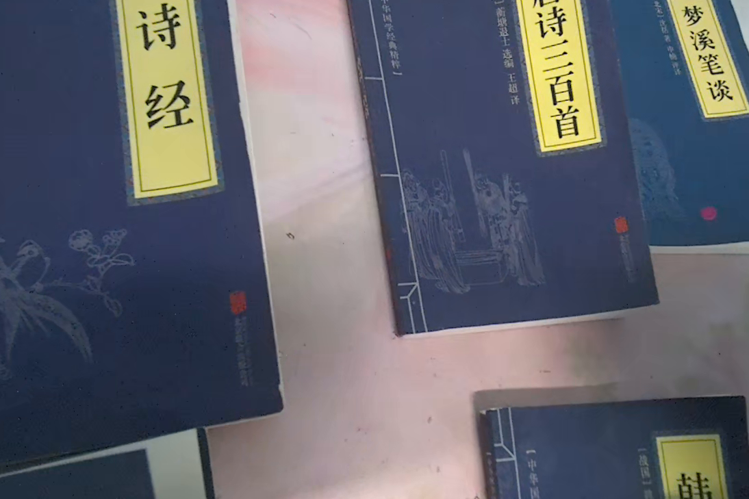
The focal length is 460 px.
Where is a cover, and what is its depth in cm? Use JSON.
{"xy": [484, 40], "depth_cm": 23.1}
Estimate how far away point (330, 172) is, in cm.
20.6
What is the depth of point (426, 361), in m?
0.197
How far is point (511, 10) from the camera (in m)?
0.231
